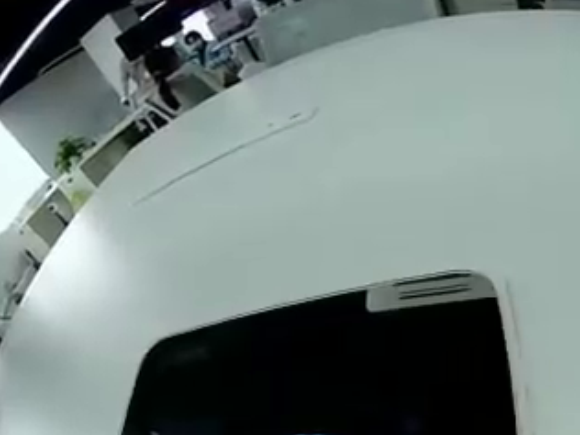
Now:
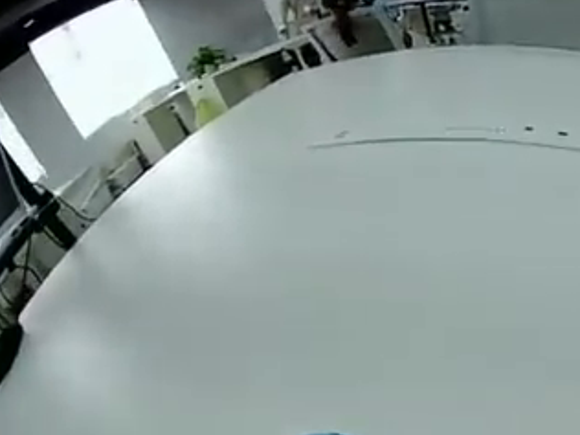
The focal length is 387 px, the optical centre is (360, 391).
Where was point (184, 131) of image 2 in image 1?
[64, 223]
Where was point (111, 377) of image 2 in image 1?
[43, 383]
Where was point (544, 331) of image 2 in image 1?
[245, 231]
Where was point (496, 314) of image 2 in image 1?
[222, 237]
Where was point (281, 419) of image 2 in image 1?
[124, 339]
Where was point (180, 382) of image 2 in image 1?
[79, 357]
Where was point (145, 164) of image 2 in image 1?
[40, 264]
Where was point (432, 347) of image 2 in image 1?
[189, 269]
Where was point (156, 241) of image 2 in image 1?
[57, 301]
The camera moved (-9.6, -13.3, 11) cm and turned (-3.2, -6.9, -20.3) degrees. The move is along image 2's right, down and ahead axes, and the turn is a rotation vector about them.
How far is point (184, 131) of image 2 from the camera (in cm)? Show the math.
Match in image 1: (64, 223)
Lens distortion: too large to triangulate
Depth by eye: about 357.5 cm
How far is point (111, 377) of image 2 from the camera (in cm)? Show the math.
Match in image 1: (43, 383)
Lens distortion: too large to triangulate
Depth by eye: about 25.4 cm
